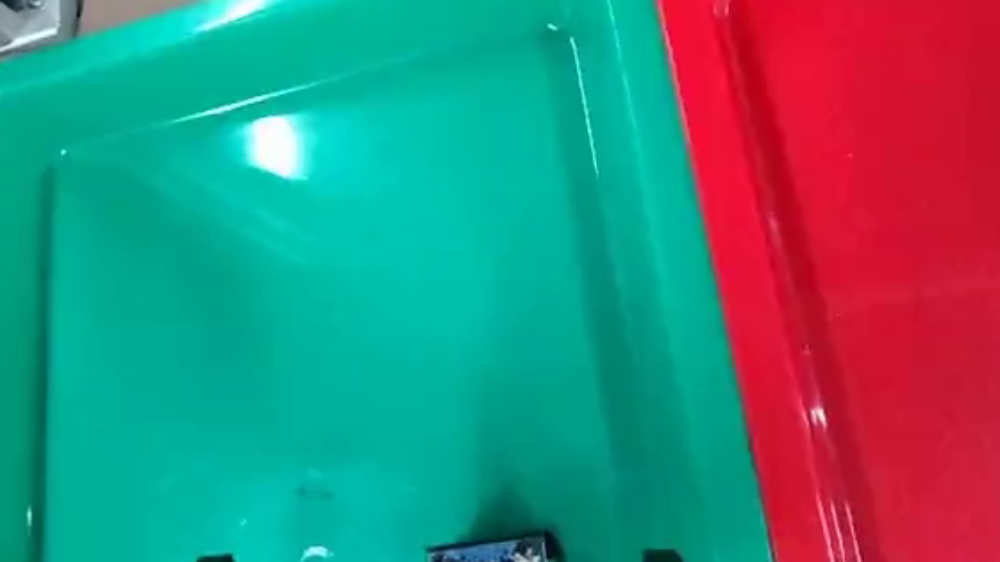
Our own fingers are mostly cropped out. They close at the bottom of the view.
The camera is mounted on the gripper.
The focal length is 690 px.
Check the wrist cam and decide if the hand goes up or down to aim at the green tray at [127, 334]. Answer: up
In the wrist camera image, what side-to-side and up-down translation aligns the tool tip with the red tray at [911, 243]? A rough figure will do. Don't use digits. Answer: right: one hundred thirty-three millimetres, up: seventy millimetres
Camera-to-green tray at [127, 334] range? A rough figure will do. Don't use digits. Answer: two hundred fifty-two millimetres
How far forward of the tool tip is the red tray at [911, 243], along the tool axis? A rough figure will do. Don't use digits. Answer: fifty-three millimetres
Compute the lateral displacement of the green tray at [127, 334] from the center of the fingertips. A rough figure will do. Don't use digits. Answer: left: one hundred twenty-three millimetres
